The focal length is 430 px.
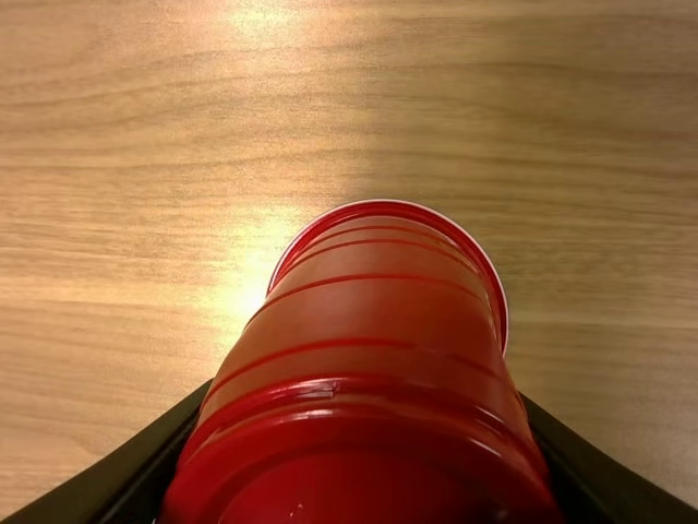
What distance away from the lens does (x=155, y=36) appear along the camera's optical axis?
15.1 centimetres

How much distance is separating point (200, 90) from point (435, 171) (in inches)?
3.57

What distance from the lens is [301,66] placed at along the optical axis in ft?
0.491

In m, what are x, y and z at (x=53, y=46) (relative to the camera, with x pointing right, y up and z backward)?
(-0.110, 0.079, -0.155)

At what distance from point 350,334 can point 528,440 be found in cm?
3.0

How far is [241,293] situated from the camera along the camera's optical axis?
17.1 cm

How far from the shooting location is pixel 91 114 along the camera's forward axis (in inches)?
6.29

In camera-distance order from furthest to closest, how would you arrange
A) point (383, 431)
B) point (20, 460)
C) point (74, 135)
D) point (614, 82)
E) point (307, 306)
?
point (20, 460), point (74, 135), point (614, 82), point (307, 306), point (383, 431)

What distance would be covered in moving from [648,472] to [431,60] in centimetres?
18.4

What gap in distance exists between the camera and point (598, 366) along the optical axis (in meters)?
0.165

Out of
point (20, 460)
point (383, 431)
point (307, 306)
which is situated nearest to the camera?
point (383, 431)

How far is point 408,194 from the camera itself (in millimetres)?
157

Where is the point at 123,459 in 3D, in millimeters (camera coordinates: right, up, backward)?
(-34, -29, -62)

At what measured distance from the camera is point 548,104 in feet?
0.477

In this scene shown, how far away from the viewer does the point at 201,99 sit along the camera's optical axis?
155 millimetres

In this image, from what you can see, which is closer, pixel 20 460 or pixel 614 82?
pixel 614 82

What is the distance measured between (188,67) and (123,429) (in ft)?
0.516

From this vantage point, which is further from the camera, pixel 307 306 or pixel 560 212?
pixel 560 212

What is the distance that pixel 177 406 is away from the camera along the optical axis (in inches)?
2.98

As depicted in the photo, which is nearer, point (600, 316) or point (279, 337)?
point (279, 337)

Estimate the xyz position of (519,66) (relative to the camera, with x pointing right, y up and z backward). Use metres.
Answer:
(0.057, 0.066, -0.144)

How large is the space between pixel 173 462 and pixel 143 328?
126mm

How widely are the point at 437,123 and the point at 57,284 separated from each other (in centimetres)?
16.7
